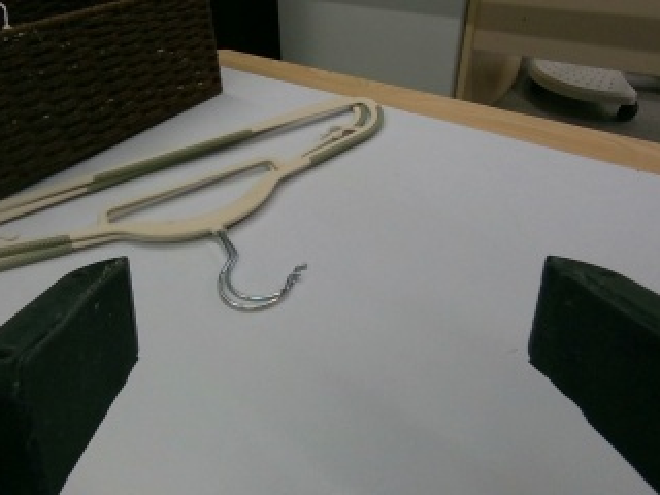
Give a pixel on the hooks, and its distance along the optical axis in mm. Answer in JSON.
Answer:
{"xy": [227, 287], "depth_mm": 286}

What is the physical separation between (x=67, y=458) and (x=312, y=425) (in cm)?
16.1

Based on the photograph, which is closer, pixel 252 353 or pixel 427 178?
pixel 252 353

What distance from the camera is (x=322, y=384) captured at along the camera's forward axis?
0.767 feet

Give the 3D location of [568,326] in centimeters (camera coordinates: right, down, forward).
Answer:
(4.4, 1.5, 8.7)

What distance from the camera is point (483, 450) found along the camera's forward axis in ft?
0.680

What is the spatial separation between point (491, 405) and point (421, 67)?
146.8 centimetres

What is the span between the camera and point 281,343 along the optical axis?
25.3 centimetres

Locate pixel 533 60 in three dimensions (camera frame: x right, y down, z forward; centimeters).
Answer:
(78.4, -72.5, 180.0)

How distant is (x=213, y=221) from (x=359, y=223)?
10.8 centimetres

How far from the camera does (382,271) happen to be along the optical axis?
0.967 ft

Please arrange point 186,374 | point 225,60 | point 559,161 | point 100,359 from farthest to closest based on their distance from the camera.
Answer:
point 225,60, point 559,161, point 186,374, point 100,359

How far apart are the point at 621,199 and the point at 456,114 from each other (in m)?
0.203

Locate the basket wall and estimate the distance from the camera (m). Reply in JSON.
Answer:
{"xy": [42, 93], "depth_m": 0.364}

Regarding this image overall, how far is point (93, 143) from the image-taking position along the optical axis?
1.367 ft

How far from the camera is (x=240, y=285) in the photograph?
0.947ft

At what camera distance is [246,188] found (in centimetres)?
37.2

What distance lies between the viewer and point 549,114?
173.7cm

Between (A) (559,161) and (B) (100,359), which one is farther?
(A) (559,161)
